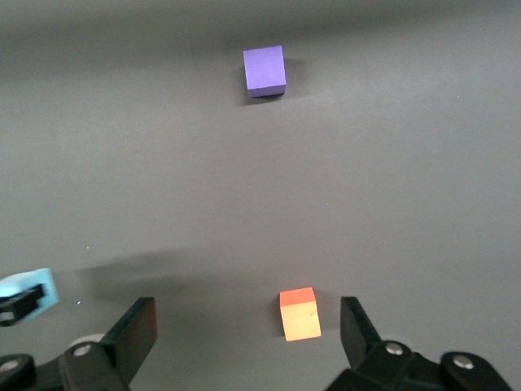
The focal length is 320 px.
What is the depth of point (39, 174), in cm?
58.1
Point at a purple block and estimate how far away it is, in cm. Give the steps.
Location: (264, 70)
Edges: (245, 74), (285, 69)
Apparent size = sqrt((285 - 245)^2 + (74 - 69)^2) = 40 px
Physical size: about 6.3 cm
Depth = focal length * physical size / apparent size = 320 * 6.3 / 40 = 50.4 cm
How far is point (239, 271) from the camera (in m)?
0.58
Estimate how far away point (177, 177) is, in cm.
57.0
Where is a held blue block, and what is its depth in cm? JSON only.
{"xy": [48, 287], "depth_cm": 48.2}
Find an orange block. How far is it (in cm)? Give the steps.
Location: (299, 314)
Edges: (295, 289), (303, 339)
Apparent size = sqrt((303 - 295)^2 + (339 - 289)^2) = 51 px
Physical size: about 8.4 cm
Depth = focal length * physical size / apparent size = 320 * 8.4 / 51 = 52.7 cm
